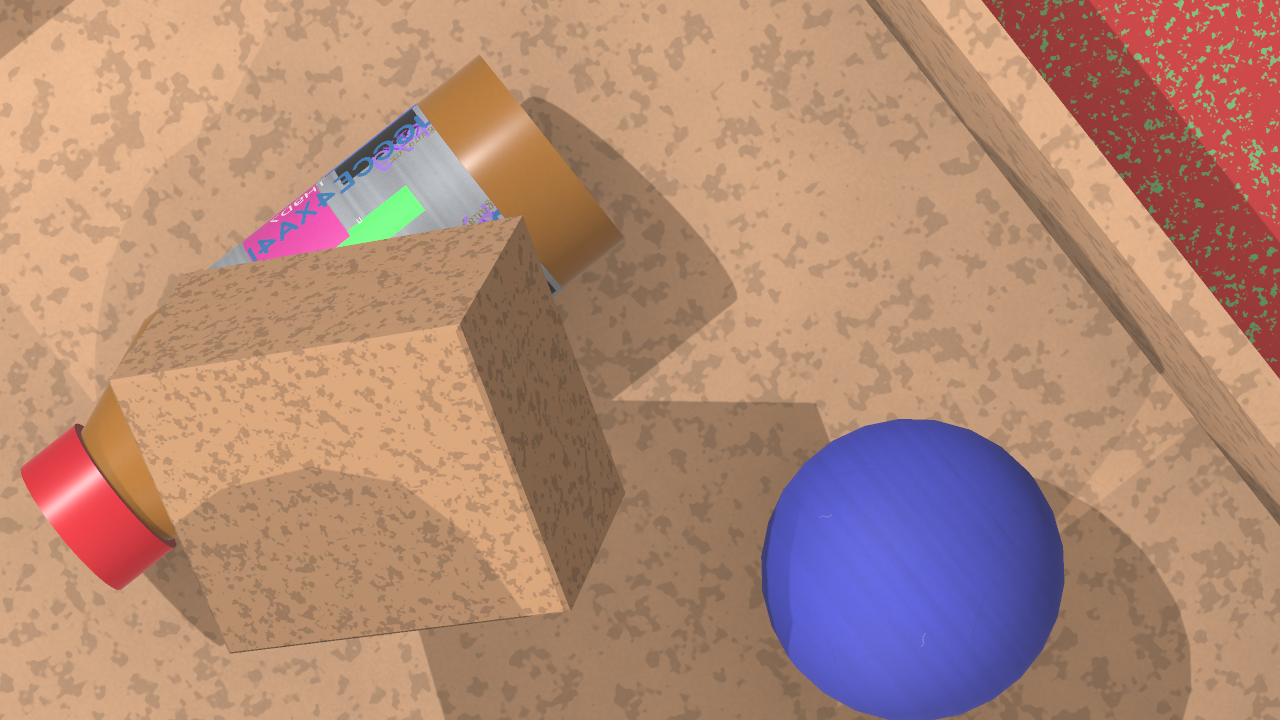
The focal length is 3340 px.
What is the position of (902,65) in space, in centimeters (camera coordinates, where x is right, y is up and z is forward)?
(5.1, 5.8, 65.3)

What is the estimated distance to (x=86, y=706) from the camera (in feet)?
2.151

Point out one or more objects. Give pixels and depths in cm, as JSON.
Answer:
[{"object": "box", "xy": [373, 438], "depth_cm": 56.0}]

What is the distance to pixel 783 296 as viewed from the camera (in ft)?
2.146

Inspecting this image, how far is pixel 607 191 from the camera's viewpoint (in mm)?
654

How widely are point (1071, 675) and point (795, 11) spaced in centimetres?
14.1

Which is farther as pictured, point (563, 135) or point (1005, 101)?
point (563, 135)

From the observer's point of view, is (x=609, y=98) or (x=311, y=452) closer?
(x=311, y=452)

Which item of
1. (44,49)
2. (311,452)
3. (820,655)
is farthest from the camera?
(44,49)

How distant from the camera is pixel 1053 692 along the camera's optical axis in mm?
656

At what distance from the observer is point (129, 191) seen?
654 mm

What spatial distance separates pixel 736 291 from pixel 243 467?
0.125 metres

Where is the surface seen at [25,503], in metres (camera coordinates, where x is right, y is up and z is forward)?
(-0.121, -0.028, 0.655)

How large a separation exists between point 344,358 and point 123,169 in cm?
11.9

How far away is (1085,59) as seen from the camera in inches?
25.82

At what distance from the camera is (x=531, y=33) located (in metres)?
0.653

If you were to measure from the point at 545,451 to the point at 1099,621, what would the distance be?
0.141 metres

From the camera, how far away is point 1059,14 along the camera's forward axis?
0.656 meters
